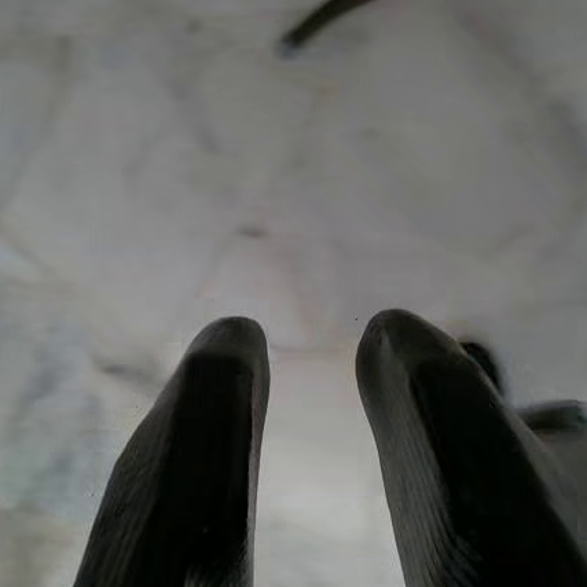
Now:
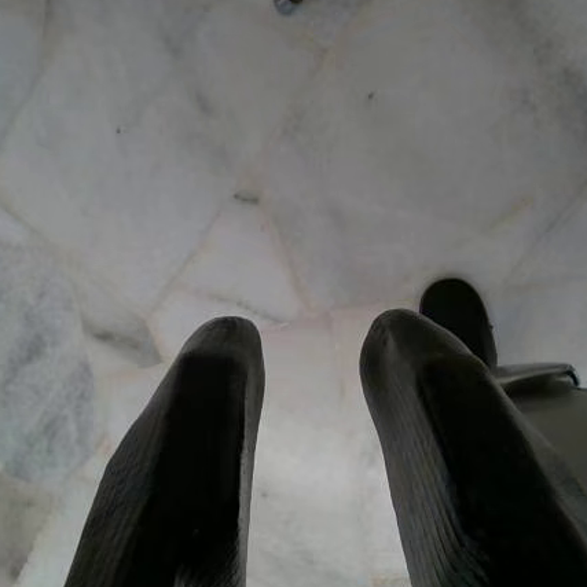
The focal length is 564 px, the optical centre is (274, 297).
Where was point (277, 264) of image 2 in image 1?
[283, 295]
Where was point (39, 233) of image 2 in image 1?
[50, 270]
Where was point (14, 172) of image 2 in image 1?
[27, 213]
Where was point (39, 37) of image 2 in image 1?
[51, 85]
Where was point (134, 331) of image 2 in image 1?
[143, 365]
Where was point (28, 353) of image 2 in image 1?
[39, 389]
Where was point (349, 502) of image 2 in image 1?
[361, 531]
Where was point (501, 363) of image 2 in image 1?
[506, 387]
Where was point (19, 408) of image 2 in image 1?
[31, 444]
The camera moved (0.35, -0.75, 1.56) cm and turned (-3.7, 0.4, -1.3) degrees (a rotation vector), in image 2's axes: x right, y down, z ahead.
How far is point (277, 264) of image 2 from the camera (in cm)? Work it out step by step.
Same point in image 1: (283, 295)
Lens distortion: small
With the camera's turn undone = (283, 295) rotated by (3.7, -0.4, 1.3) degrees = (280, 259)
Parallax in y = 259 - 264 = -5 px, too small to triangulate
Estimated depth ≈ 67.8 cm
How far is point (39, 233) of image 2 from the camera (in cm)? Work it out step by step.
Same point in image 1: (50, 270)
Lens distortion: small
With the camera's turn undone = (50, 270) rotated by (3.7, -0.4, 1.3) degrees = (45, 228)
Parallax in x = 45 - 39 = 6 px, too small to triangulate
Estimated depth ≈ 75.9 cm
